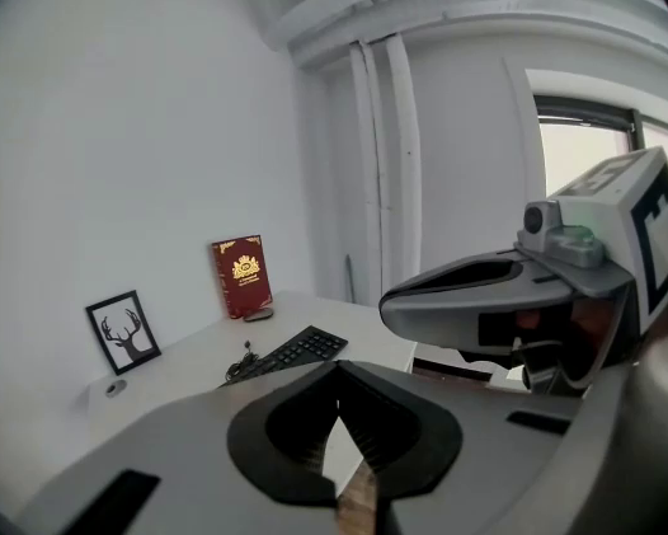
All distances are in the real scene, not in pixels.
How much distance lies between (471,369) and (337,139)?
66.83 inches

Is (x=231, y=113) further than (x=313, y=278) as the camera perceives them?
No

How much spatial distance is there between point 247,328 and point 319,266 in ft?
1.905

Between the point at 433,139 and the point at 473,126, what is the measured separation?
0.199 m

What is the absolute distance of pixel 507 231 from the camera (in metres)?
0.698

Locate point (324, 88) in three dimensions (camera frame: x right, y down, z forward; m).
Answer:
(-0.056, -1.140, 0.943)

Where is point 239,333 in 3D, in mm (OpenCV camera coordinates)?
(-287, 203, 531)

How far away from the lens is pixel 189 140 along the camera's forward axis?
1.469 ft

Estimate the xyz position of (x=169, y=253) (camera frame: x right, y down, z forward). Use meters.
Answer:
(-0.484, -0.039, 0.458)

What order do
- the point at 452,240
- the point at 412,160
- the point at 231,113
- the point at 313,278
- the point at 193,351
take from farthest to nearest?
1. the point at 313,278
2. the point at 452,240
3. the point at 412,160
4. the point at 231,113
5. the point at 193,351

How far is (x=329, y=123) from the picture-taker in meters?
1.030

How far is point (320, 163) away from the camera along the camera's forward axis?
99.6 centimetres

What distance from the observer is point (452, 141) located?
709mm

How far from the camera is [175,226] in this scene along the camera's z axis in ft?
1.528

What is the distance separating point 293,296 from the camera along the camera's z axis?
2.548ft

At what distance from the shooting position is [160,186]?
40.8 centimetres

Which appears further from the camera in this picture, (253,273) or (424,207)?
(424,207)

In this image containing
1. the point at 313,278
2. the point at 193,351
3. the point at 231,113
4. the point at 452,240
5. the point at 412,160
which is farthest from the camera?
the point at 313,278

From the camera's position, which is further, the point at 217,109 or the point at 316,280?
the point at 316,280

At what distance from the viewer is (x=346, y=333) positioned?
1.638 feet

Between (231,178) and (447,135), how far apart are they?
954mm

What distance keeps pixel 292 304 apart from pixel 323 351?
1.058 feet

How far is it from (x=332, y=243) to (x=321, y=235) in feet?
0.369
